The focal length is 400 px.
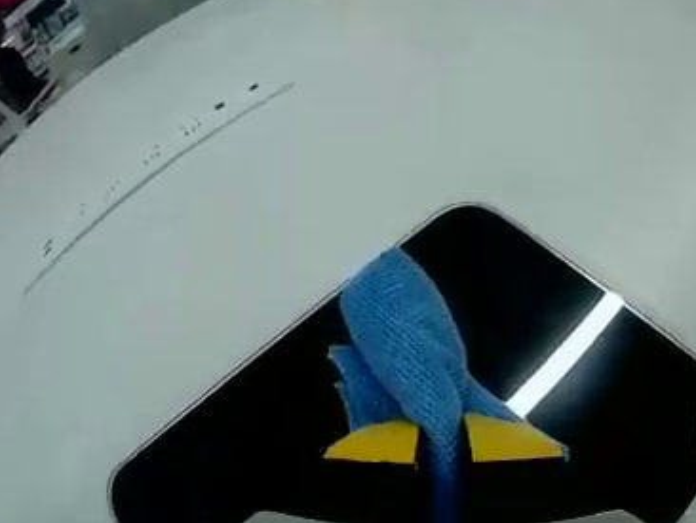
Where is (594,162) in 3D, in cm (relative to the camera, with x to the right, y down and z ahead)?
(12.6, -5.2, 17.6)

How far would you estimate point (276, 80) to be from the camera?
1.043 ft

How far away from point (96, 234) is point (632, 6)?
0.55 m

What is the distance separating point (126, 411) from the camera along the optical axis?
17.0 cm

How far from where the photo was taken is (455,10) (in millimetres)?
331

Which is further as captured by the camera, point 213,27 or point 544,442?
point 213,27

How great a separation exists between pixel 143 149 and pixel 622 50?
41.5cm

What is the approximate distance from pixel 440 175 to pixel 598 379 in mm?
126

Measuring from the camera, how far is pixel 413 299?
123mm

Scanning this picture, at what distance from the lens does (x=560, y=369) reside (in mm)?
123

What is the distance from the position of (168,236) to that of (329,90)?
0.15m

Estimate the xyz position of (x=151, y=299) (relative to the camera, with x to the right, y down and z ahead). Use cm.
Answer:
(-11.2, 2.2, 20.7)

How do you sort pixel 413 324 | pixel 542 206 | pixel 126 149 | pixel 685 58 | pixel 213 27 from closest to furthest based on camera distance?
pixel 413 324 → pixel 542 206 → pixel 685 58 → pixel 126 149 → pixel 213 27

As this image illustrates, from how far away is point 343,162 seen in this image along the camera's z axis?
0.23 metres

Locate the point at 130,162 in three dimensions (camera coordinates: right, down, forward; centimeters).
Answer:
(-19.8, -8.2, 31.3)

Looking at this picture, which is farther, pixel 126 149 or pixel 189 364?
pixel 126 149

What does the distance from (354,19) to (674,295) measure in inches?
15.10

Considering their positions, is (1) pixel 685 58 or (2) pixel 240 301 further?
(1) pixel 685 58

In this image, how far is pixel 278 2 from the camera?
49.7 centimetres

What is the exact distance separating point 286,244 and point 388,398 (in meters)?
0.11

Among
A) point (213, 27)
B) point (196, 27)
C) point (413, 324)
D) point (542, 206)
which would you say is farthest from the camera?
point (196, 27)

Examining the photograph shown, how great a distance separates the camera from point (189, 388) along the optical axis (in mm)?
168

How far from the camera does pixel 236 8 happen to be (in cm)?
55.0
